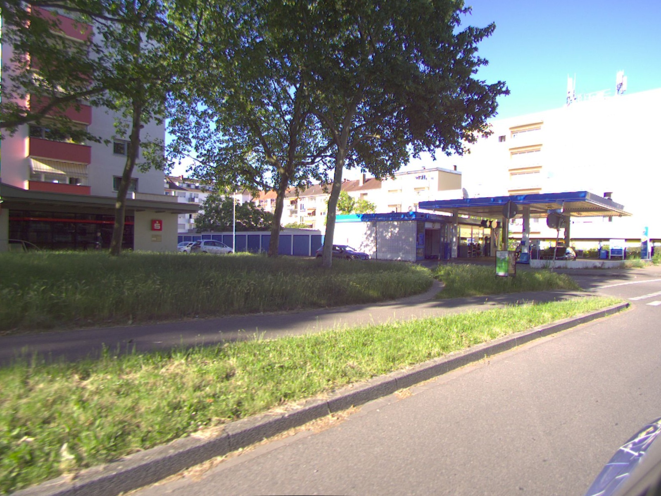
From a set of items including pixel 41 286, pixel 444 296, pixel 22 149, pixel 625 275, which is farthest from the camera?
pixel 22 149

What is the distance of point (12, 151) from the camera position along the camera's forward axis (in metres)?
25.8

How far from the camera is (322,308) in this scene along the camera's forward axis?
8.48m

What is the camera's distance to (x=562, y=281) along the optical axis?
15.6 m

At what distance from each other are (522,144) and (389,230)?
36.0 metres

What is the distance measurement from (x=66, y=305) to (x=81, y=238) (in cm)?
2437

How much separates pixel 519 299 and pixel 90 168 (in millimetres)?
29954

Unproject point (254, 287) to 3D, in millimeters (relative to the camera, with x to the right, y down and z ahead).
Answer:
(-1687, 831, 9029)

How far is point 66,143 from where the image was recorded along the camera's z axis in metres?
26.8

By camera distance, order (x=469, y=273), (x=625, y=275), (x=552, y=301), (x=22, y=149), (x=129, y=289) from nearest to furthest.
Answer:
(x=129, y=289)
(x=552, y=301)
(x=469, y=273)
(x=625, y=275)
(x=22, y=149)

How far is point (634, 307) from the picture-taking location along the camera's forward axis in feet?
36.4

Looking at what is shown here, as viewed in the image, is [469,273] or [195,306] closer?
[195,306]

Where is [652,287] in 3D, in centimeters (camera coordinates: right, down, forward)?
(1219, 145, 1645)

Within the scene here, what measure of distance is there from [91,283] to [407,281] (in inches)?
320

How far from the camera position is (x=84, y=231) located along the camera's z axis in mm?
27314

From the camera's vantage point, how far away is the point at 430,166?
74171 millimetres

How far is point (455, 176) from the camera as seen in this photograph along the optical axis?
78.2 metres

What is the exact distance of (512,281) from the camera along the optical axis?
46.0 ft

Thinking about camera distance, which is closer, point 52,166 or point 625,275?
point 625,275

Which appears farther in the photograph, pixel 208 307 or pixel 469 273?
pixel 469 273

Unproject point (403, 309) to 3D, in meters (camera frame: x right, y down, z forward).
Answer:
(1.49, 1.20, 8.53)

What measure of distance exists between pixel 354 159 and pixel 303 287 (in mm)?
16274

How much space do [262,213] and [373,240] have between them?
94.1 ft
